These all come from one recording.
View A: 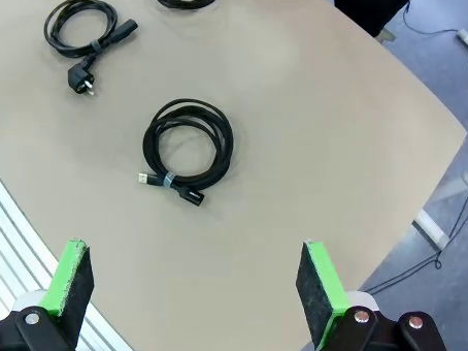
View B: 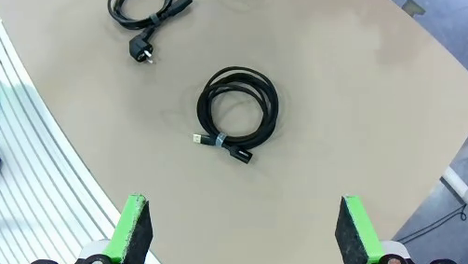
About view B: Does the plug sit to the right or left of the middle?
left
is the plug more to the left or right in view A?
left
